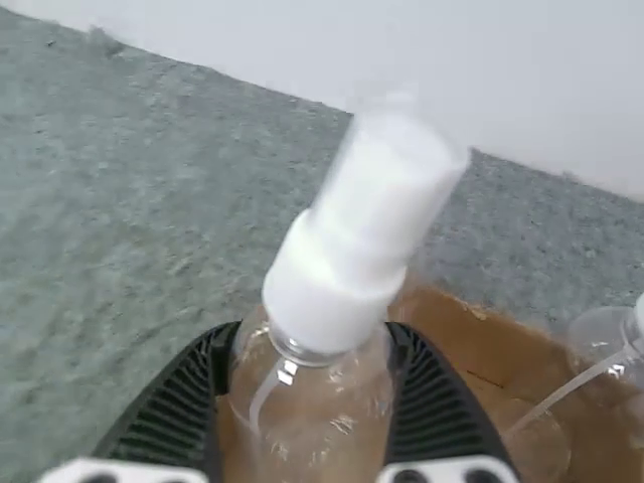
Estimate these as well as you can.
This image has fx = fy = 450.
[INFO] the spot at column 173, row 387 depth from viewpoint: 95 mm.
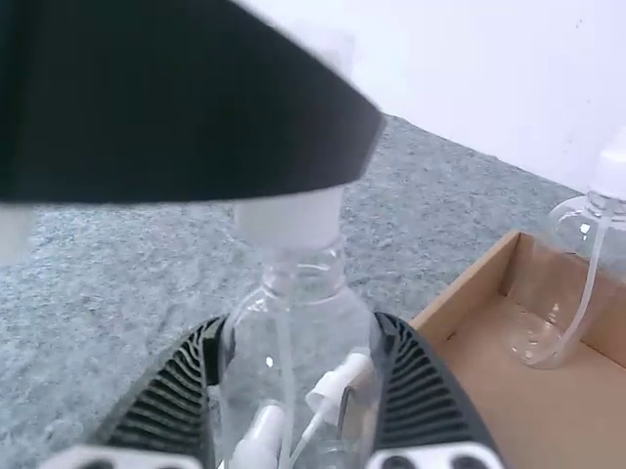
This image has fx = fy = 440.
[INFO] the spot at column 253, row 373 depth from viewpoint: 114 mm.
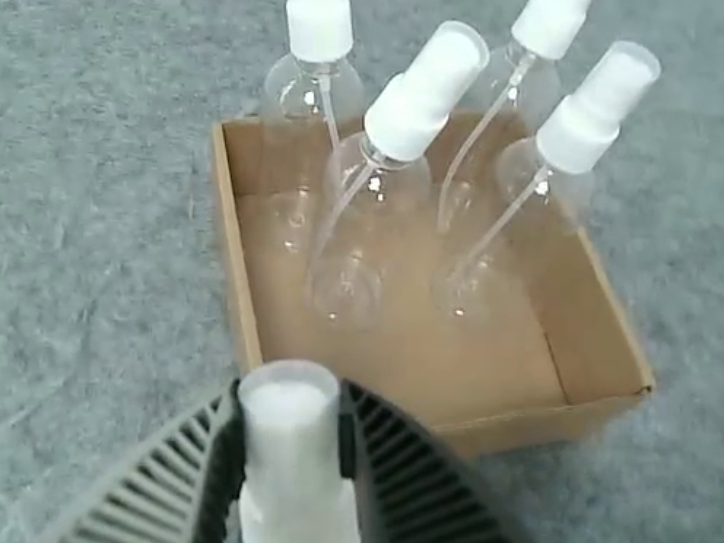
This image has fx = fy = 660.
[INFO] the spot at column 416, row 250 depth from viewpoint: 336 mm.
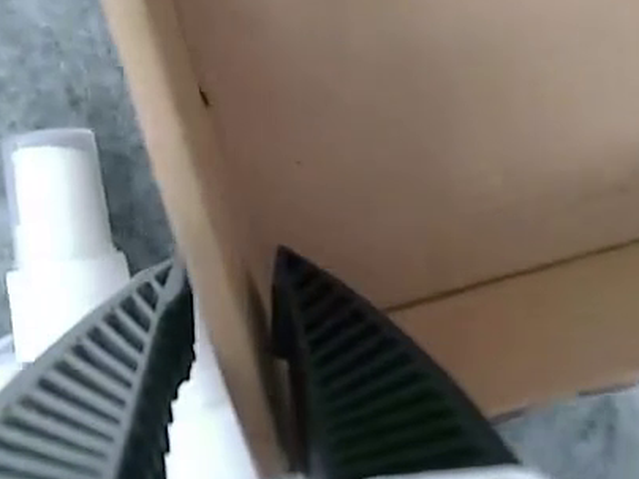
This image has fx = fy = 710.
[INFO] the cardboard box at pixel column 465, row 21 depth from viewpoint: 157 mm.
